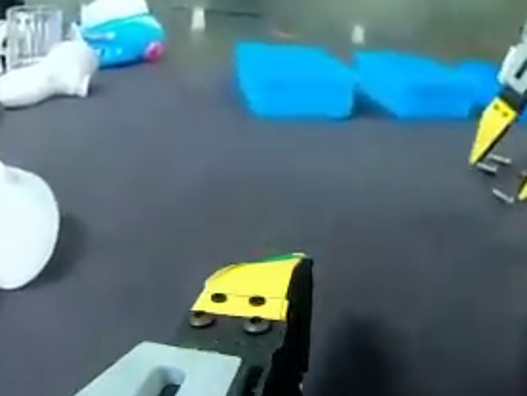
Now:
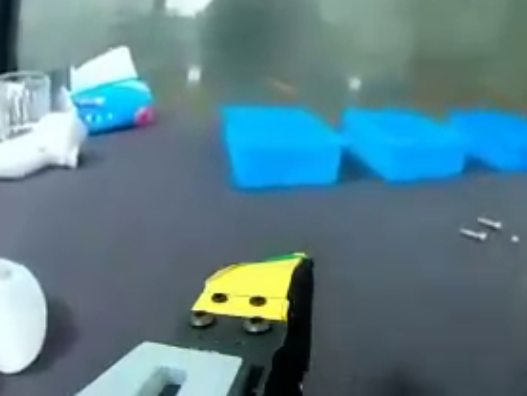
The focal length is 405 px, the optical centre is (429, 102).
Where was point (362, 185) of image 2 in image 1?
[374, 121]
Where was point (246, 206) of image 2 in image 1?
[259, 138]
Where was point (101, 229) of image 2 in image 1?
[113, 158]
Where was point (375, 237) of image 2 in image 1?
[388, 168]
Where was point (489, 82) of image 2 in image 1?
[494, 39]
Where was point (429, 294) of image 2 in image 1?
[445, 217]
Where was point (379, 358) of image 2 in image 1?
[401, 271]
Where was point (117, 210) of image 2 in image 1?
[128, 141]
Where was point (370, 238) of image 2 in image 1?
[383, 169]
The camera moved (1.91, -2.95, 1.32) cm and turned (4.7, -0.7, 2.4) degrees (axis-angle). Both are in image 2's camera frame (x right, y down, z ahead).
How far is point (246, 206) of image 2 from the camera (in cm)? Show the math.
Same point in image 1: (259, 138)
Lens distortion: too large to triangulate
Estimated depth ≈ 37.0 cm
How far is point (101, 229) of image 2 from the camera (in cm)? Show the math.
Same point in image 1: (113, 158)
Lens distortion: too large to triangulate
Estimated depth ≈ 25.3 cm
